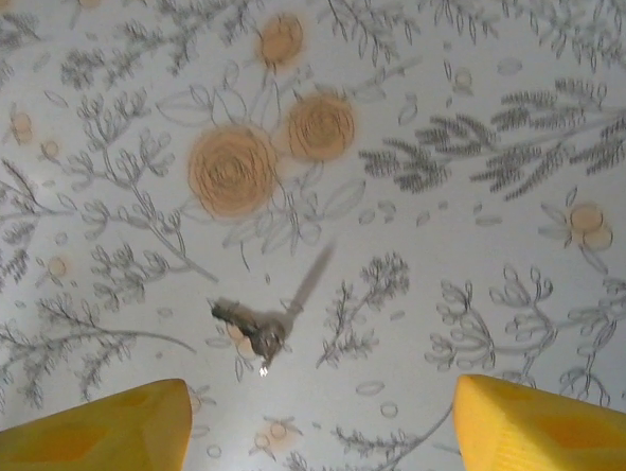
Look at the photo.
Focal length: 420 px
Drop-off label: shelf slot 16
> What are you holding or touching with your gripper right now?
Nothing, it's empty
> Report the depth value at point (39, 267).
7.7in.
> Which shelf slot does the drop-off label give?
The label gives shelf slot 16.
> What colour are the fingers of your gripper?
My gripper's fingers are yellow.
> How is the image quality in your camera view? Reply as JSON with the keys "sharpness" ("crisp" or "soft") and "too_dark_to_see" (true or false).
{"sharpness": "soft", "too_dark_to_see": false}
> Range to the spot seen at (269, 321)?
6.8in.
